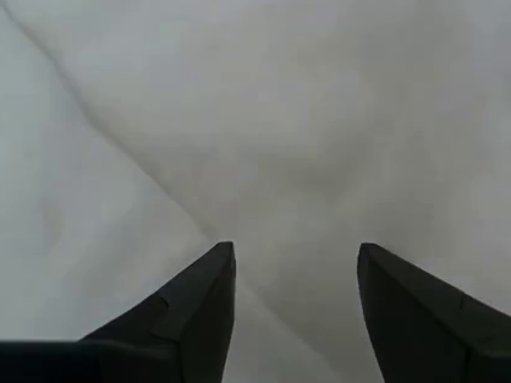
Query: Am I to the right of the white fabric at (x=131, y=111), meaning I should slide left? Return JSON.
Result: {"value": true}
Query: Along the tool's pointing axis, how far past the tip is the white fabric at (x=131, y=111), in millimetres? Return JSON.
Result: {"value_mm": 58}
